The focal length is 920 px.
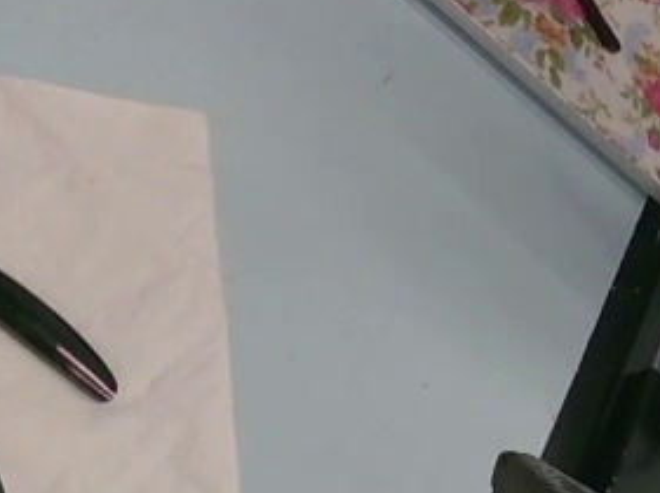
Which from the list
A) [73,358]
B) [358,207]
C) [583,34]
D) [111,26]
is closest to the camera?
[73,358]

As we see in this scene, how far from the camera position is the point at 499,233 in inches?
18.67

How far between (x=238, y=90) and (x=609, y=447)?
0.829ft

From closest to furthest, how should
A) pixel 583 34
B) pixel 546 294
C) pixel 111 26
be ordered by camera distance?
pixel 111 26
pixel 546 294
pixel 583 34

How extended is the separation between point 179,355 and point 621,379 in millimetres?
247

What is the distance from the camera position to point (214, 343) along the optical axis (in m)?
0.369

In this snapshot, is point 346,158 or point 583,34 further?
point 583,34

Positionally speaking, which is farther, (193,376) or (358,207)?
(358,207)

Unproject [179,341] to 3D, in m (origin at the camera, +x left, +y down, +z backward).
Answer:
(0.060, 0.038, -0.362)

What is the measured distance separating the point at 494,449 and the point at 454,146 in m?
0.153

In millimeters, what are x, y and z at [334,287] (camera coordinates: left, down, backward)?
(-2, 19, -411)

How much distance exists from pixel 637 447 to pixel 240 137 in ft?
0.821

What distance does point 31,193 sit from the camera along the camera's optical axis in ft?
1.154

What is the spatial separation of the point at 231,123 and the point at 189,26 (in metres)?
0.048

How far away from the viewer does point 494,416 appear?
1.418ft

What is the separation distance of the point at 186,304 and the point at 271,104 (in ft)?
0.359

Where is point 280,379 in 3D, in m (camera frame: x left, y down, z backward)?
(0.021, 0.056, -0.381)

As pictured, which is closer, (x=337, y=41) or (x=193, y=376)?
(x=193, y=376)

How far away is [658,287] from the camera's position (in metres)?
0.520

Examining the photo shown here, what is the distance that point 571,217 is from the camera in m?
0.505

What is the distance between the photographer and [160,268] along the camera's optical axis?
369 millimetres

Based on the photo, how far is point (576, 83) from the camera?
539 mm

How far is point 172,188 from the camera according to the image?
38.5 centimetres
